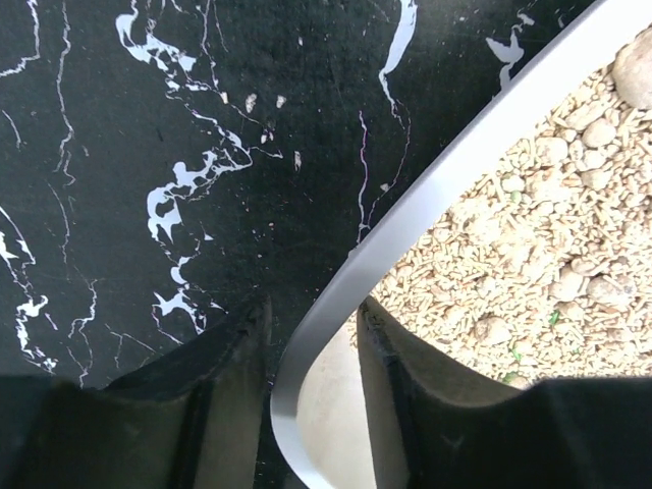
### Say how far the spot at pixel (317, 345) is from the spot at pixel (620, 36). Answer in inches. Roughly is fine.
approximately 4in

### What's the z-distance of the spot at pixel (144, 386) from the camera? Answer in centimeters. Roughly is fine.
approximately 7cm

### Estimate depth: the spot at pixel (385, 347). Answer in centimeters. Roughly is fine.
approximately 10cm

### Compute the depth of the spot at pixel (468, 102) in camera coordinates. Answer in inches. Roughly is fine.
approximately 6in

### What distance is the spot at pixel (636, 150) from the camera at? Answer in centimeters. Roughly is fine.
approximately 16cm

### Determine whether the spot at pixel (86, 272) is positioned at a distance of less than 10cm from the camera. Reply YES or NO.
NO

